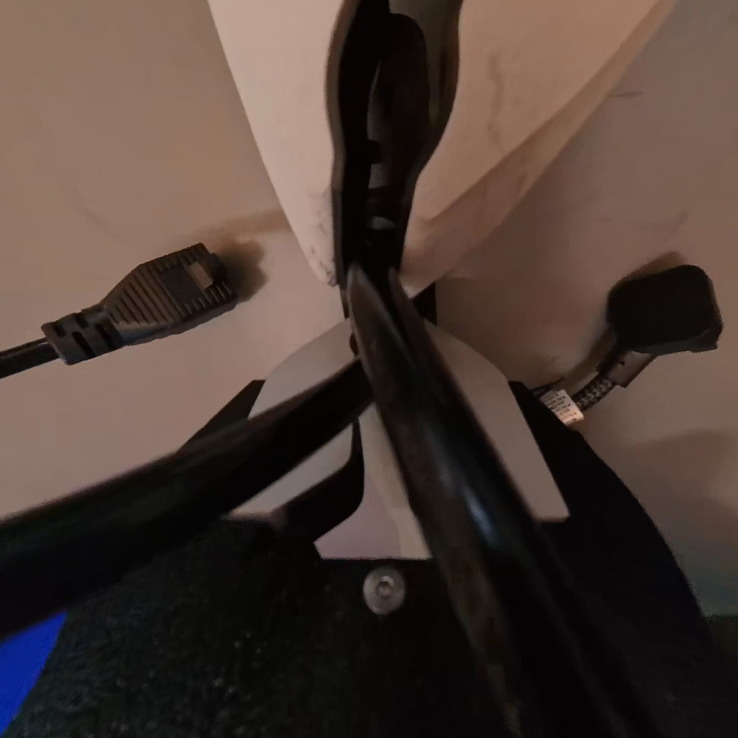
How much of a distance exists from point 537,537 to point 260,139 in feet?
0.266

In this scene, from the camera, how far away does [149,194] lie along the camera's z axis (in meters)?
0.157

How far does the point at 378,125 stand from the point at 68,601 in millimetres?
156

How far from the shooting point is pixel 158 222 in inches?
6.37

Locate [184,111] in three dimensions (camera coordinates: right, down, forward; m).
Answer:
(-0.076, -0.108, 0.144)

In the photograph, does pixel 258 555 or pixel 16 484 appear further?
pixel 16 484

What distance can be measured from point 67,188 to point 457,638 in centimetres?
21.7

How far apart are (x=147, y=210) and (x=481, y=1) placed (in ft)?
0.548

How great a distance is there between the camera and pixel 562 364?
0.175m

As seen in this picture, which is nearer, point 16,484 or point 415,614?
point 415,614

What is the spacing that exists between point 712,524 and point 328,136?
294 millimetres

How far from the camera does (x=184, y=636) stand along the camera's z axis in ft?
0.157

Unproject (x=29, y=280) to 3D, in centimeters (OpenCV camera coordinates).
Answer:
(-16.3, -4.4, 17.5)

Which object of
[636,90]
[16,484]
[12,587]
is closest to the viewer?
[12,587]

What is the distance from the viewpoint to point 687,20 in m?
0.119

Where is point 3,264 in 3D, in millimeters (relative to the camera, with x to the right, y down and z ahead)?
(-173, -51, 173)

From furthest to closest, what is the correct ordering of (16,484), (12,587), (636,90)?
(16,484)
(636,90)
(12,587)

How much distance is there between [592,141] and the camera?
0.448 feet

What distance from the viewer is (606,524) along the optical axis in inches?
2.38

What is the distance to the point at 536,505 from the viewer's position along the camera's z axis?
6.4cm

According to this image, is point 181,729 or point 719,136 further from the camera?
point 719,136

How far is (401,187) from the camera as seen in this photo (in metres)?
0.146

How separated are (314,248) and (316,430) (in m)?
0.036
